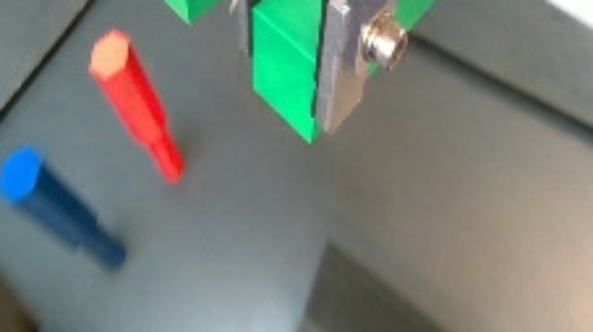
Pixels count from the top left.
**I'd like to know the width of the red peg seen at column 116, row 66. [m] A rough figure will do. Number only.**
0.02

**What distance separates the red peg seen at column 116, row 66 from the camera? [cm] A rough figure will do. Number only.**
21

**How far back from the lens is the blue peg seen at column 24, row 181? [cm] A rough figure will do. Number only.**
19

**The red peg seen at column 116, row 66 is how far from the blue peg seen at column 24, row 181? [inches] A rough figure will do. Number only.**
2

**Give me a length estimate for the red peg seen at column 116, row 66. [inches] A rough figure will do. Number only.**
4

